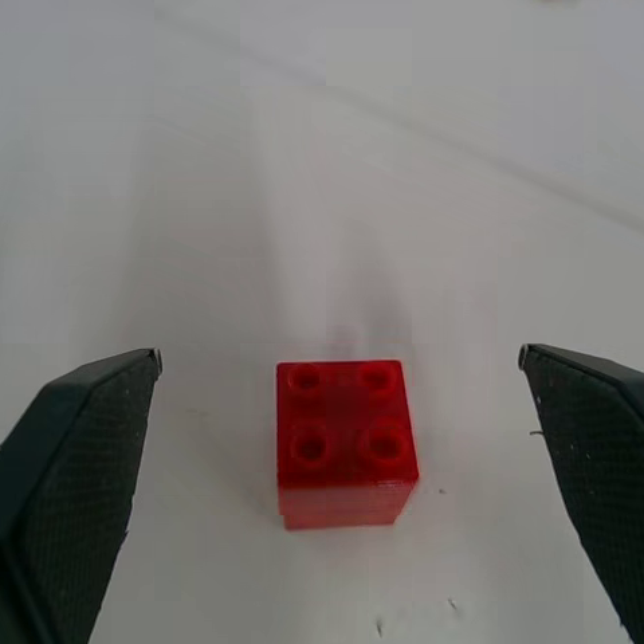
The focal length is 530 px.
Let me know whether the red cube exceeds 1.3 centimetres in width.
yes
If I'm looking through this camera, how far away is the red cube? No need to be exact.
12 centimetres
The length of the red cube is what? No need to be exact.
4 centimetres
